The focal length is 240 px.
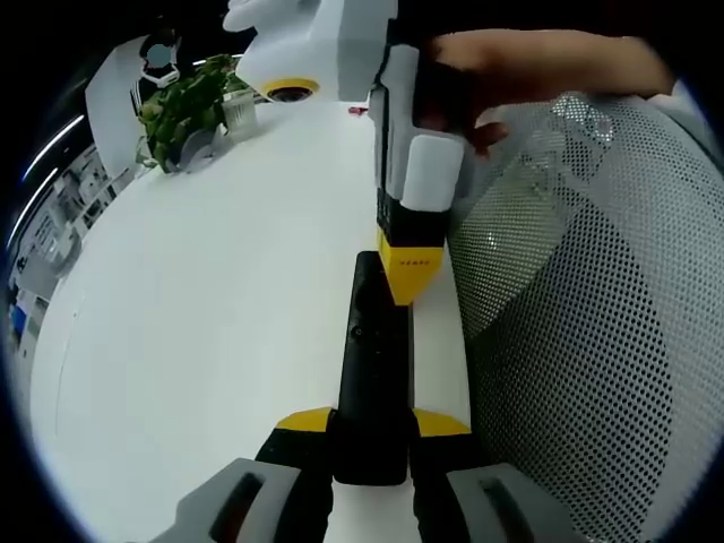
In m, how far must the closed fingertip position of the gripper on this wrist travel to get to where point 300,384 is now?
0.046

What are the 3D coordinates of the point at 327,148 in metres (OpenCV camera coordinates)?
(-0.081, -0.245, 0.353)

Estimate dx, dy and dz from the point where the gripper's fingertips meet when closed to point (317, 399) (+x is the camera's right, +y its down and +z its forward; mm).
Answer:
(-32, 15, 7)

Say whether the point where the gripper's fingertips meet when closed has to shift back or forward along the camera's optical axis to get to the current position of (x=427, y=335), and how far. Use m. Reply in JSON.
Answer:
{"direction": "forward", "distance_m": 0.030}

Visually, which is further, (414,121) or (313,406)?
(313,406)

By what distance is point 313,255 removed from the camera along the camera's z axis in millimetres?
200

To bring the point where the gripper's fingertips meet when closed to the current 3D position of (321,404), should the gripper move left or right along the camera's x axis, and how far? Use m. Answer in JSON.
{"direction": "left", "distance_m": 0.029}

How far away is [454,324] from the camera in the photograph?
15.8cm

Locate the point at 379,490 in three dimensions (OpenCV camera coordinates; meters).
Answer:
(0.003, 0.110, 0.098)

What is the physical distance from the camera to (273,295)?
0.176m

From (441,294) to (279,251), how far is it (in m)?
0.145

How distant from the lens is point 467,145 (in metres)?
0.072

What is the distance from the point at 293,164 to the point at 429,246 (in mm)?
316

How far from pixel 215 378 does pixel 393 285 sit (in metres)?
0.140

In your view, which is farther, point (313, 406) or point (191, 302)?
point (191, 302)

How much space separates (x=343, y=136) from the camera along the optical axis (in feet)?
1.287

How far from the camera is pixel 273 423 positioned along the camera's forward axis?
0.396 feet

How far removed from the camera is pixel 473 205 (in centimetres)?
20.7

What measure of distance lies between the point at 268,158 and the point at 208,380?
37.4 cm

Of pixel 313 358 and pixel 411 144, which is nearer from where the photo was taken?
pixel 411 144

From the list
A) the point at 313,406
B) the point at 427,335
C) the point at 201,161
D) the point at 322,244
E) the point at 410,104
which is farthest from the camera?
the point at 201,161

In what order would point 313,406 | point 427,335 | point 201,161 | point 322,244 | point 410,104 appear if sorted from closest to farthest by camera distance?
1. point 410,104
2. point 313,406
3. point 427,335
4. point 322,244
5. point 201,161

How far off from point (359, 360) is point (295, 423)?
0.181 feet

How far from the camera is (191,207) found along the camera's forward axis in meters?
0.273

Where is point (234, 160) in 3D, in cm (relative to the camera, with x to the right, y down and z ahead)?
(-28.4, -26.6, 37.0)

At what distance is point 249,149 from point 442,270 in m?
0.483

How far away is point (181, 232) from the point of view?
23.7 centimetres
